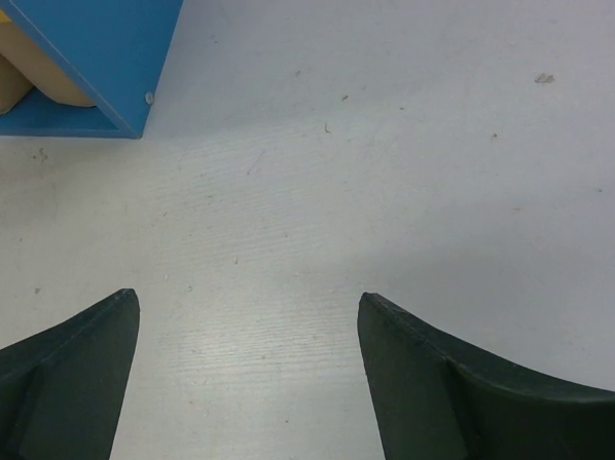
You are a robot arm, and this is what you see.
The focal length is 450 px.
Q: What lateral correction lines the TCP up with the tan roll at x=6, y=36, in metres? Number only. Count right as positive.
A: -0.175
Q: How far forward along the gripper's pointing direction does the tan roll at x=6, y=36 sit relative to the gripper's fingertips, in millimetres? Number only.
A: 237
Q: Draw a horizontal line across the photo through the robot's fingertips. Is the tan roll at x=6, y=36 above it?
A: yes
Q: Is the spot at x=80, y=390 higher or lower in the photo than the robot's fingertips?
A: lower
